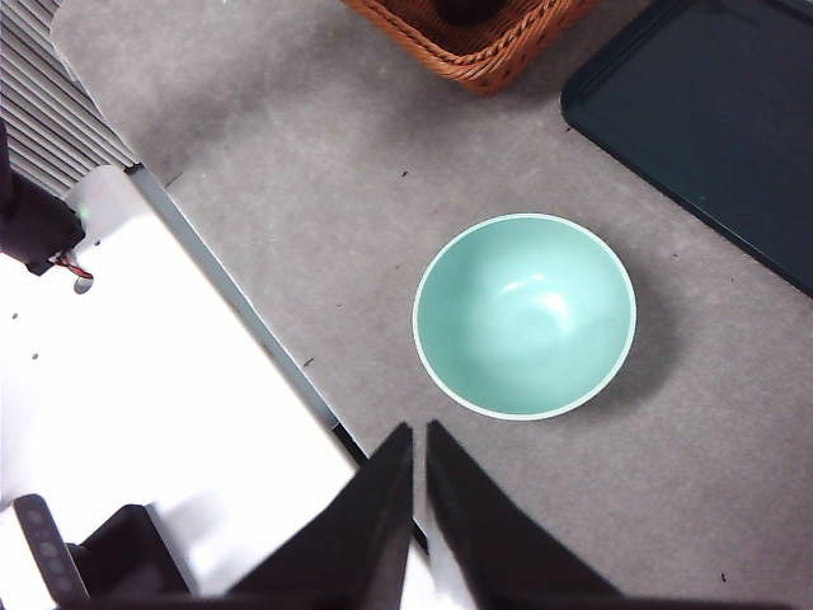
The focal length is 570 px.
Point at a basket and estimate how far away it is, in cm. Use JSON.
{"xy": [480, 56], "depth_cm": 37.2}
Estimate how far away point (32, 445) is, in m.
0.44
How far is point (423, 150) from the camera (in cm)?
43.8
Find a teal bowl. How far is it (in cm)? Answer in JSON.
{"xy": [524, 314], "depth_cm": 36.8}
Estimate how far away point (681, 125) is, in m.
0.38
